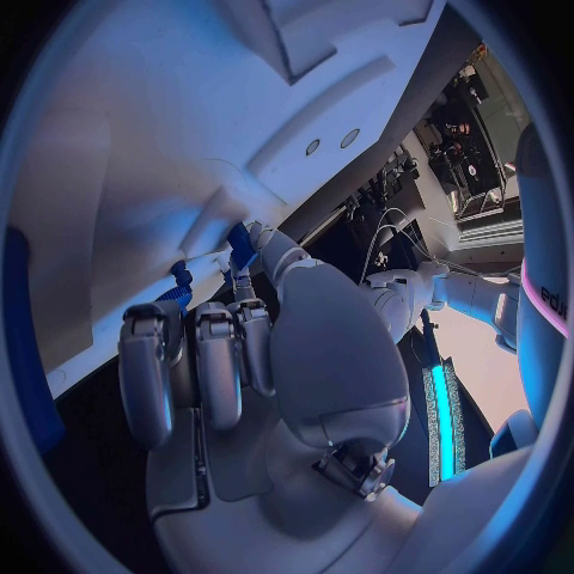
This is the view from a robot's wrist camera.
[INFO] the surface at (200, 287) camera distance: 21.8 cm
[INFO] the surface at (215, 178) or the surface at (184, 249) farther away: The surface at (184, 249)
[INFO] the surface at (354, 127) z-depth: 10.0 cm
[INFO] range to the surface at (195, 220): 9.5 cm
